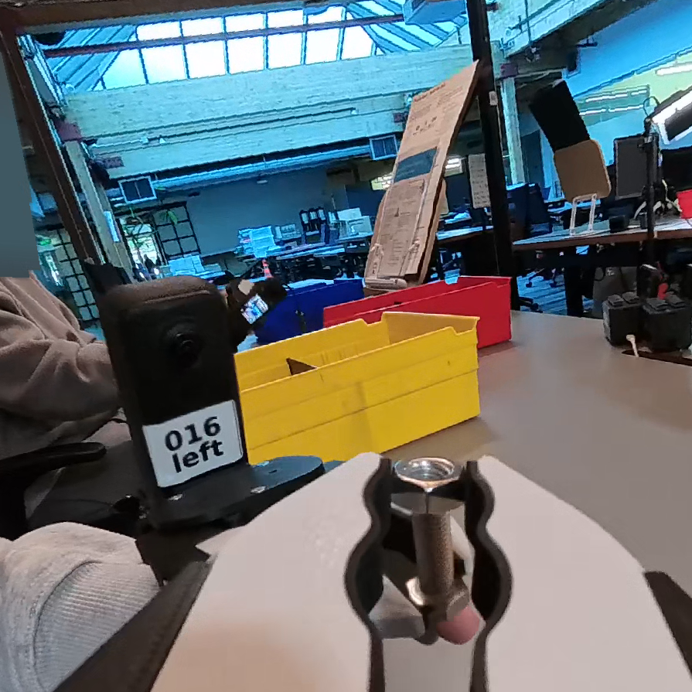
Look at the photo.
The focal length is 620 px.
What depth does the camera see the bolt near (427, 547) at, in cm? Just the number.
15.0

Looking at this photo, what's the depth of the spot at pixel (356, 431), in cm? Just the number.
59.8

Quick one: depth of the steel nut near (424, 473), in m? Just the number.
0.135

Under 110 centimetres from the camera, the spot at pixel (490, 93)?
No

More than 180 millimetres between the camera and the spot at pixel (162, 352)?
Yes

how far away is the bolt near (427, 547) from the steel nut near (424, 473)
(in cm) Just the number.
2.7

